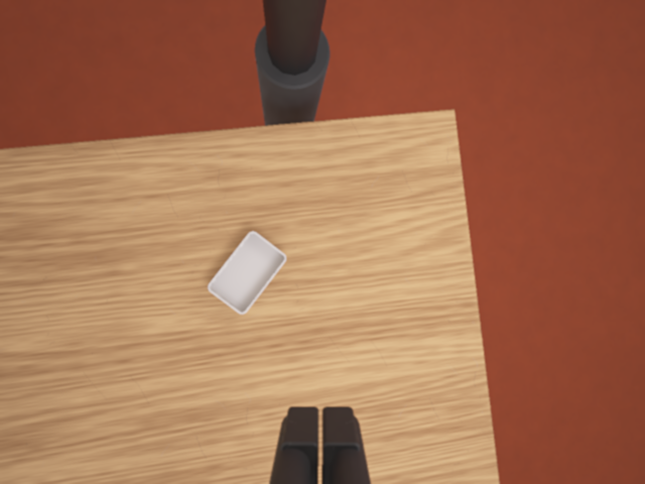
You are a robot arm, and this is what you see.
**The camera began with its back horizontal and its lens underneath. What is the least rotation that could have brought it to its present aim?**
about 6°

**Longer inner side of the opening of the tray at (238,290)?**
about 8.3 cm

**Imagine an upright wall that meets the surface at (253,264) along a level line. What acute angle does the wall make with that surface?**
about 90°

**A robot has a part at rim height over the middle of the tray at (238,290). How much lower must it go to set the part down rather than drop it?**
about 1.3 cm

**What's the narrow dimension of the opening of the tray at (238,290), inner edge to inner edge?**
about 5.1 cm

